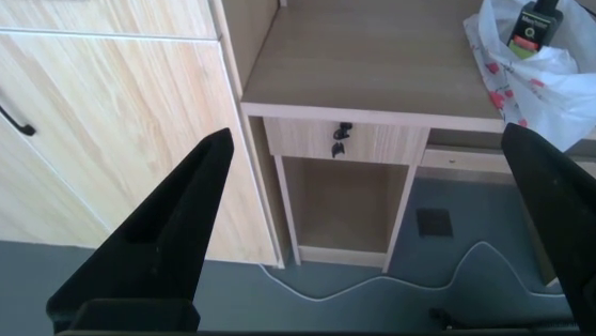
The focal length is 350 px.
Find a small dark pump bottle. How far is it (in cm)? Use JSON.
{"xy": [540, 18], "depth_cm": 58.5}
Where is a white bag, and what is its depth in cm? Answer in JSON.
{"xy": [552, 89], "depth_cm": 48.3}
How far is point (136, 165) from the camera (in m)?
0.697
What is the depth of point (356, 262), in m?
1.062
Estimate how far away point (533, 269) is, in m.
1.084
